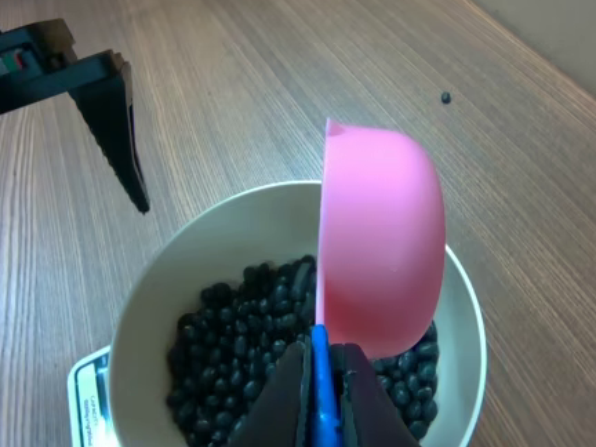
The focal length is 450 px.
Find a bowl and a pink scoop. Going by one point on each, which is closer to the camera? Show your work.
Bowl: at (258, 228), depth ≈ 26.2 cm
Pink scoop: at (381, 225), depth ≈ 12.1 cm
Comparison: 12.1 < 26.2
Closer to the camera: pink scoop
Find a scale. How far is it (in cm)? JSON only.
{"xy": [84, 393], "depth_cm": 27.7}
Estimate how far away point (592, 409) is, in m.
0.257
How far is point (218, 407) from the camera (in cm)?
22.6
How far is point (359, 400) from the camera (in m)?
0.068
